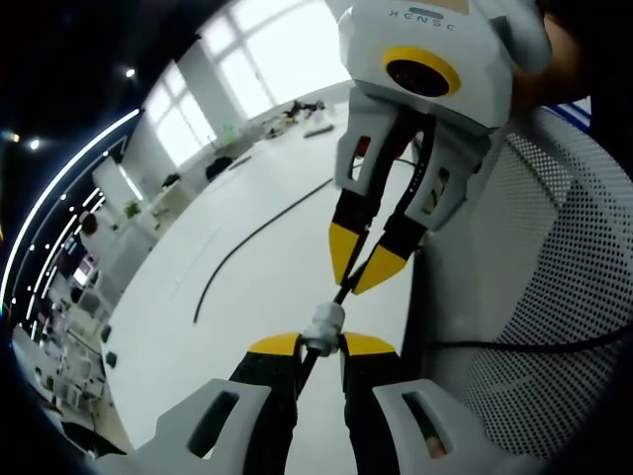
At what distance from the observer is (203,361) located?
28.3 cm

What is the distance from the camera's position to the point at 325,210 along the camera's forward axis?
0.458 metres

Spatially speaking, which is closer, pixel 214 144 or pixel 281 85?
pixel 281 85

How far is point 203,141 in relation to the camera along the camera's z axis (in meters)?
2.768

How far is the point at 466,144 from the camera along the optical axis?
0.078 m

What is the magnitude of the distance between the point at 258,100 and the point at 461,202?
9.208 feet

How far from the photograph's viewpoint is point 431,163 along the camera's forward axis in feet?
0.302

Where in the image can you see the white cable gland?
(324, 327)

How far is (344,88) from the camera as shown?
1.823 m

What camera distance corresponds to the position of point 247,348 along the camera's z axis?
279mm

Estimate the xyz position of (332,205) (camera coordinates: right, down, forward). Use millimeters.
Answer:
(28, -74, 459)

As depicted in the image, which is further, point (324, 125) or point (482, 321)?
point (324, 125)

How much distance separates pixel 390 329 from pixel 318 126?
114.2 centimetres

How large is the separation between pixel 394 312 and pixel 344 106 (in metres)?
1.629

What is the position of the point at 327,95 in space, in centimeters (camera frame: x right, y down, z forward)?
(8.7, -158.5, 192.7)

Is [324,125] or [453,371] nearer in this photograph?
[453,371]

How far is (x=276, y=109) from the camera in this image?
7.124ft

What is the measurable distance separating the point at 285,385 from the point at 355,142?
12.4cm

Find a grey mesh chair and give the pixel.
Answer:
[553, 248]
